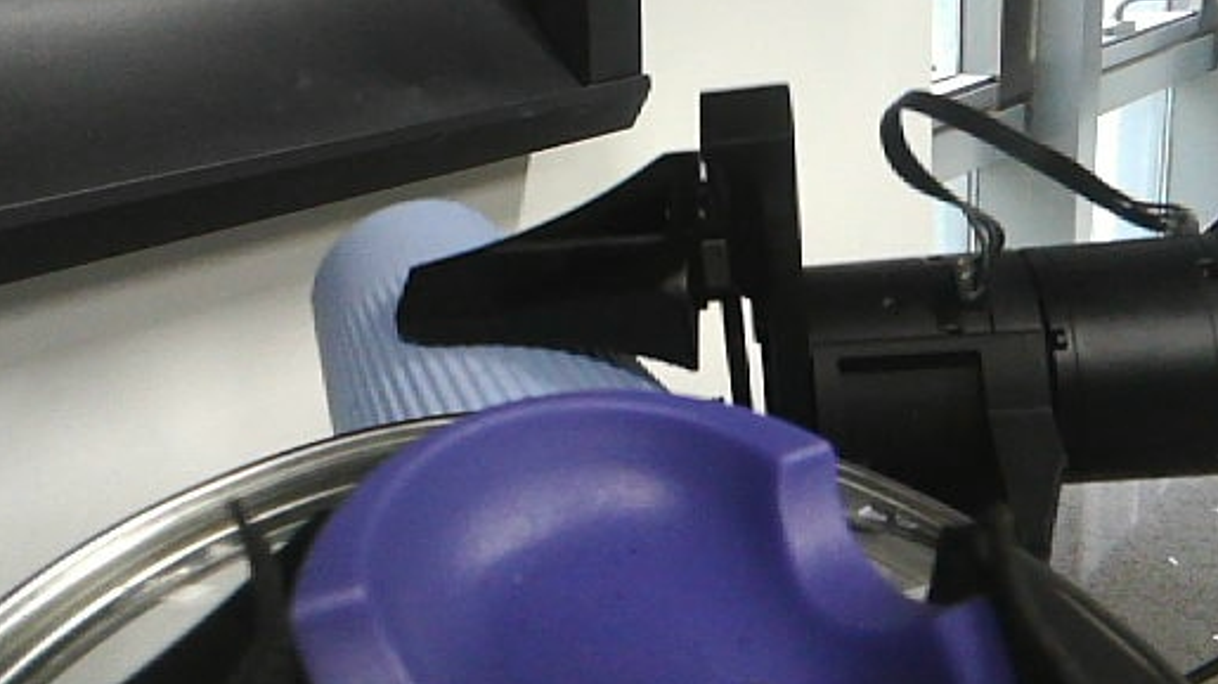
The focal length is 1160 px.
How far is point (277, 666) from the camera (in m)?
0.088
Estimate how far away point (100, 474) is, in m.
0.421
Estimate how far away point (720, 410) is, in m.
0.110
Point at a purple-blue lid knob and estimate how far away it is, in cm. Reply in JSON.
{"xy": [604, 644], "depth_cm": 9.5}
